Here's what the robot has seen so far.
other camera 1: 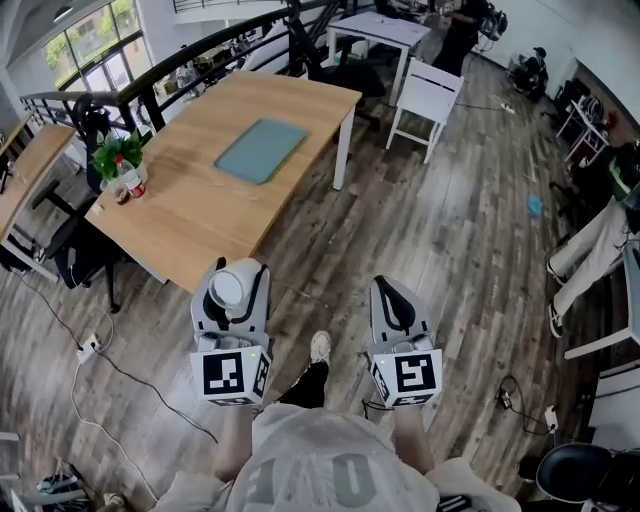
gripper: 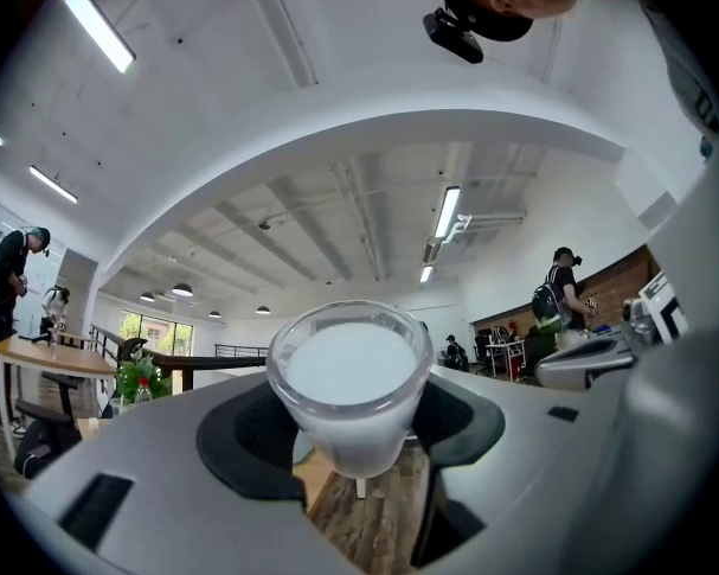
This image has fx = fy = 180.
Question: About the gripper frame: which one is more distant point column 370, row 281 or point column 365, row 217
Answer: Point column 370, row 281.

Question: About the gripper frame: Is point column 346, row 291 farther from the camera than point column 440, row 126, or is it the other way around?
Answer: Point column 346, row 291.

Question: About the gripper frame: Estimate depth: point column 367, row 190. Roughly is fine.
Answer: Roughly 2.8 m.

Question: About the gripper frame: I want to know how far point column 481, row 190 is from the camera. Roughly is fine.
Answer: Roughly 2.6 m.

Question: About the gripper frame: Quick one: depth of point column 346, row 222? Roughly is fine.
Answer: Roughly 3.8 m.

